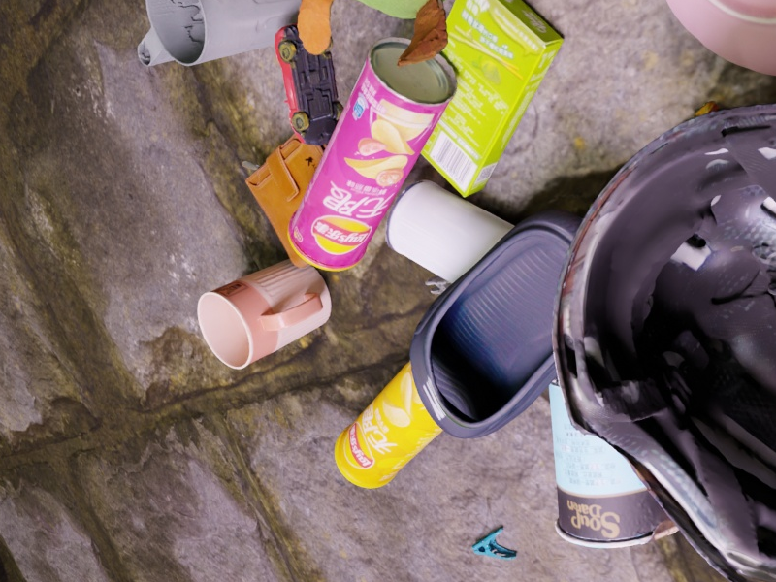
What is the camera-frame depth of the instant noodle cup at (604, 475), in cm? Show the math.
Edges: (549, 384), (660, 538)
Physical span parallel to the image plane ≈ 14.4 cm
Span in pixels = √((660 − 549)² + (538 − 384)²) = 190 px
Focal length ≈ 890 px
Depth = focal length × physical span ÷ span in pixels = 890 × 14.4 ÷ 190 = 67.5 cm
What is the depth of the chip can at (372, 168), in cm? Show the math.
Edges: (428, 60), (322, 270)
Physical span parallel to the image plane ≈ 18.9 cm
Span in pixels = √((428 − 322)² + (270 − 60)²) = 235 px
Depth = focal length × physical span ÷ span in pixels = 890 × 18.9 ÷ 235 = 71.6 cm
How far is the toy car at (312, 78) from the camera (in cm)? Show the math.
Edges: (294, 25), (318, 146)
Physical span parallel to the image plane ≈ 10.9 cm
Span in pixels = √((318 − 294)² + (146 − 25)²) = 123 px
Depth = focal length × physical span ÷ span in pixels = 890 × 10.9 ÷ 123 = 78.9 cm
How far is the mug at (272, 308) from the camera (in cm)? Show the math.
Edges: (202, 337), (326, 284)
Physical span parallel to the image plane ≈ 13.5 cm
Span in pixels = √((326 − 202)² + (337 − 284)²) = 135 px
Depth = focal length × physical span ÷ span in pixels = 890 × 13.5 ÷ 135 = 89.0 cm
